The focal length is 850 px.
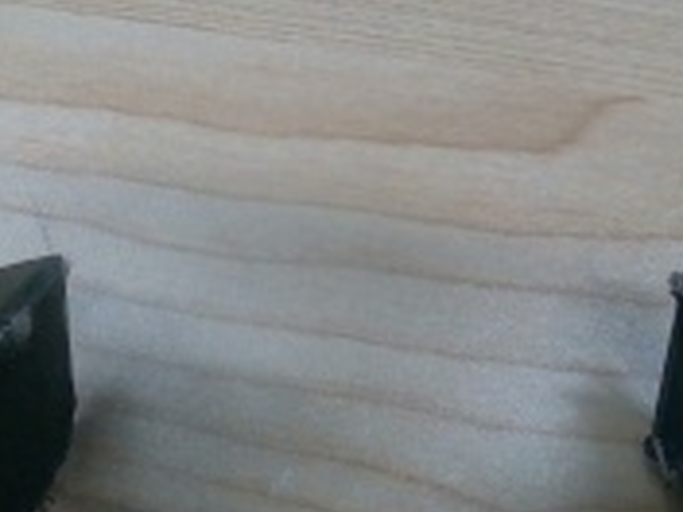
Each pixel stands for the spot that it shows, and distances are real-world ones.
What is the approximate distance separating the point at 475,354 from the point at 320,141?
40mm

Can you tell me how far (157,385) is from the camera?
0.106 m

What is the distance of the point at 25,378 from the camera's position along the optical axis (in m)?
0.078

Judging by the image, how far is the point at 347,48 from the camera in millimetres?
136

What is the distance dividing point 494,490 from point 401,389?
0.054 ft

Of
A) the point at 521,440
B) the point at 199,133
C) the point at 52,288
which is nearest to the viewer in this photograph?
the point at 52,288

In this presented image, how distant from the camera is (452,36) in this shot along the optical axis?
13.8cm

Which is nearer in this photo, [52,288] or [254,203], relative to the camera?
[52,288]

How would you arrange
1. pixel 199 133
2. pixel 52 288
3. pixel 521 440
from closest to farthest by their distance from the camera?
pixel 52 288 → pixel 521 440 → pixel 199 133

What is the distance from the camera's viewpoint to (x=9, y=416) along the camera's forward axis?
74 mm

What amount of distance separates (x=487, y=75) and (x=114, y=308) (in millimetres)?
68

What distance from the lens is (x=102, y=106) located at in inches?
5.02

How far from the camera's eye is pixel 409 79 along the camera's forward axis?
134 mm

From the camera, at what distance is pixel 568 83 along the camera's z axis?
0.135 meters

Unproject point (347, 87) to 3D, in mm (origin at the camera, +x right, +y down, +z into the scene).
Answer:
(1, -26, 132)

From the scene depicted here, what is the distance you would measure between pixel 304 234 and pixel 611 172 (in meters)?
0.046

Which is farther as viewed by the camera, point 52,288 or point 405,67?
point 405,67

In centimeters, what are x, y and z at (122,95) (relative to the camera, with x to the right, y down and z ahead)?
(-3.4, -2.5, 12.9)

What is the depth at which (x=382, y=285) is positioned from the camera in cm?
11.5

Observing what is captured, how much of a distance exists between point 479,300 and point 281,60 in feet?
0.165

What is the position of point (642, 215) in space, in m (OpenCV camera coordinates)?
(0.042, -0.006, 0.123)

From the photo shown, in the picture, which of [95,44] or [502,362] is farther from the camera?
[95,44]
